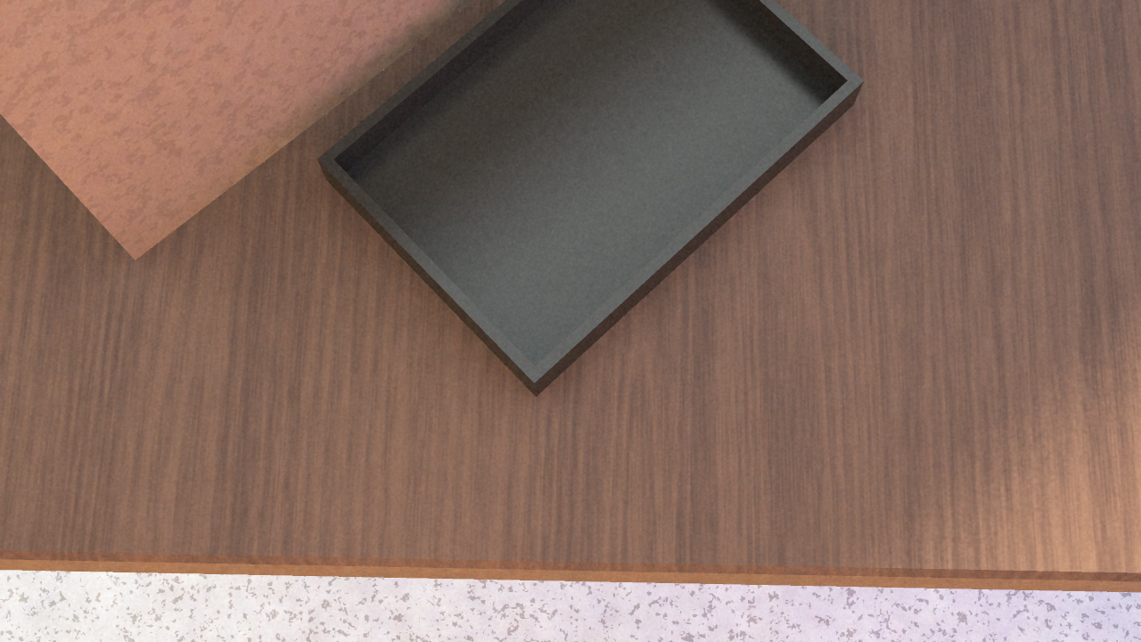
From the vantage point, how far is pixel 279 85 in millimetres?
369

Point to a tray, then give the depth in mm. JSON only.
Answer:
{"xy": [583, 157], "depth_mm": 393}

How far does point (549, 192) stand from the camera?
39.0cm

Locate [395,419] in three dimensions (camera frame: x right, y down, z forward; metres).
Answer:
(-0.046, 0.026, 0.376)

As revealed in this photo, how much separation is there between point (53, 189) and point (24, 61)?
11.1 centimetres

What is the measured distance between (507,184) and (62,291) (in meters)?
0.123

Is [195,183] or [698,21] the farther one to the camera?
[698,21]

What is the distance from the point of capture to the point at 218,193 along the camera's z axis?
392 mm

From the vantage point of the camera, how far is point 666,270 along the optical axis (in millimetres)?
380

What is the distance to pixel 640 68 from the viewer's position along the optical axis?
0.400m

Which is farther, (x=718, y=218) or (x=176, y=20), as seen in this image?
(x=718, y=218)

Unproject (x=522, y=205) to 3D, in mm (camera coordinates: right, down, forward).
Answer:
(-13, -31, 389)

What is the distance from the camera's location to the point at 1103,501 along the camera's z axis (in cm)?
36.9

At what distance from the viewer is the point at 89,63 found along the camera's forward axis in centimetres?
30.5

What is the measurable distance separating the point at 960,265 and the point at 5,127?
0.266m

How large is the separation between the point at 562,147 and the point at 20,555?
178mm

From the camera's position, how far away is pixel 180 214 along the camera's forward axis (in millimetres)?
386

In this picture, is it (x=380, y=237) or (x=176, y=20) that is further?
(x=380, y=237)
